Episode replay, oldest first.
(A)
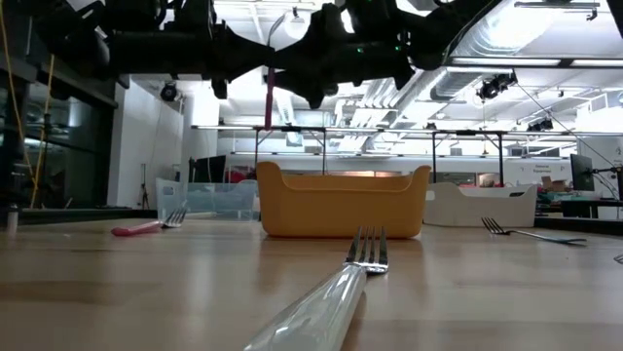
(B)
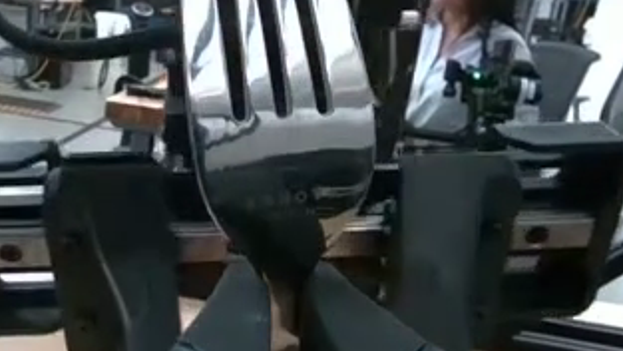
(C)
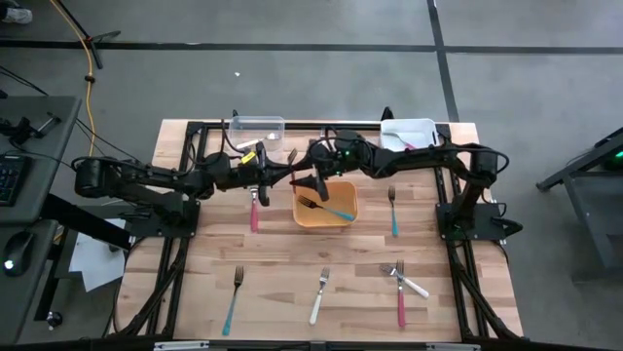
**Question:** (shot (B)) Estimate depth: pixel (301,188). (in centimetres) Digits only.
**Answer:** 10.2

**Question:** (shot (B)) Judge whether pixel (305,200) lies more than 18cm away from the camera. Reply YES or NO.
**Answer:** NO

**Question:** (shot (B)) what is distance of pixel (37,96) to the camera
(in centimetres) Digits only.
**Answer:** 510.4

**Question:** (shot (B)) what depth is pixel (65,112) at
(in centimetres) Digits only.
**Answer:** 478.2

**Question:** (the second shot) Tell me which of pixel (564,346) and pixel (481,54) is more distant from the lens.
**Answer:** pixel (481,54)

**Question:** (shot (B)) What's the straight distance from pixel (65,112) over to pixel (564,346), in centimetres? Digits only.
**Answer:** 469.7

